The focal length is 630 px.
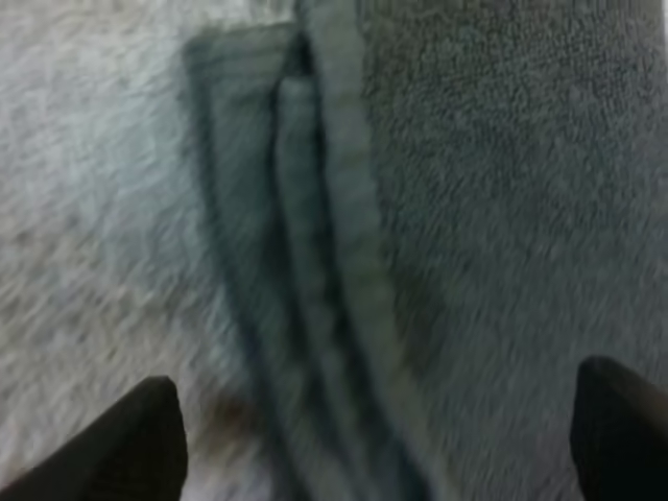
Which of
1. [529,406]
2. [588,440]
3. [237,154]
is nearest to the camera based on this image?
[588,440]

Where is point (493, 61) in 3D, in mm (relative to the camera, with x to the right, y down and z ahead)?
(35, -49, 155)

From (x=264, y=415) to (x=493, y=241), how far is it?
7.0cm

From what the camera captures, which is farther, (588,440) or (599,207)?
(599,207)

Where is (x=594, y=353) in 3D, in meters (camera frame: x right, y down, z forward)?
(0.068, 0.025, 0.177)

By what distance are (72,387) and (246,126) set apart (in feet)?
0.17

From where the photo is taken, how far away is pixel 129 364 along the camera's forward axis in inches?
4.19

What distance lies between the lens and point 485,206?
152 millimetres

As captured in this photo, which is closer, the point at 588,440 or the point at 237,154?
the point at 588,440

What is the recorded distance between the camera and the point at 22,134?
96 millimetres

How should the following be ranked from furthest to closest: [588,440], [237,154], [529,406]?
[529,406] → [237,154] → [588,440]

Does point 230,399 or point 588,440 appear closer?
point 588,440

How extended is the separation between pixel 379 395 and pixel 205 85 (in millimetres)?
71

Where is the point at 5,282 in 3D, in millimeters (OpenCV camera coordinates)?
(-51, 3, 95)

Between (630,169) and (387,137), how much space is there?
0.09 m

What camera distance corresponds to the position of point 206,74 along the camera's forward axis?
11.2 cm

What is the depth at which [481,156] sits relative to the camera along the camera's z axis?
0.495ft

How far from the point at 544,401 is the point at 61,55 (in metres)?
0.14

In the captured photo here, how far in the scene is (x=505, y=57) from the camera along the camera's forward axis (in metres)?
0.16

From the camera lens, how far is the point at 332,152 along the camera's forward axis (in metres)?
0.13

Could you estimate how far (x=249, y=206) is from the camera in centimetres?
11.7

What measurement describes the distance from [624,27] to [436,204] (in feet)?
0.29

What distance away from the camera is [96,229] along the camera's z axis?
10.3 cm
